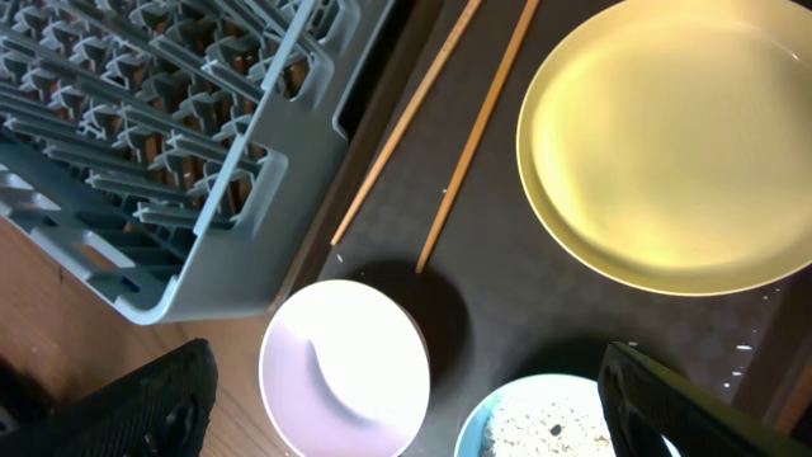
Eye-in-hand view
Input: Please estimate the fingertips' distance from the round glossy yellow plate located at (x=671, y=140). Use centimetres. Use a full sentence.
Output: Measured from the fingertips, the round glossy yellow plate located at (x=671, y=140) is 24.9 cm away.
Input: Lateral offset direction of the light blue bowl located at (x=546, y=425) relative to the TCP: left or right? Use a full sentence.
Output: Aligning the TCP with the light blue bowl located at (x=546, y=425) requires a shift to the right.
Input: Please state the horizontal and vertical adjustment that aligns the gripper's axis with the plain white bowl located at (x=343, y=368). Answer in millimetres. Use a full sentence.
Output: In gripper coordinates, pointing the fingers straight at the plain white bowl located at (x=343, y=368) calls for a shift of 45 mm left and 151 mm down.
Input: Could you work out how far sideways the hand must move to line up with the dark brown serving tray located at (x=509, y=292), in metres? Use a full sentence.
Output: Lining my fingers up with the dark brown serving tray located at (x=509, y=292) takes a sideways move of 0.071 m right.
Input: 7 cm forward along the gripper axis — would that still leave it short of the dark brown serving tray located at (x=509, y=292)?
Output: Yep
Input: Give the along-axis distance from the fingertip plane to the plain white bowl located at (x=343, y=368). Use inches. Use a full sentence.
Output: The along-axis distance from the fingertips to the plain white bowl located at (x=343, y=368) works out to 6.4 in.
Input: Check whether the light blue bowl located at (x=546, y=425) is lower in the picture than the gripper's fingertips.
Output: Yep.
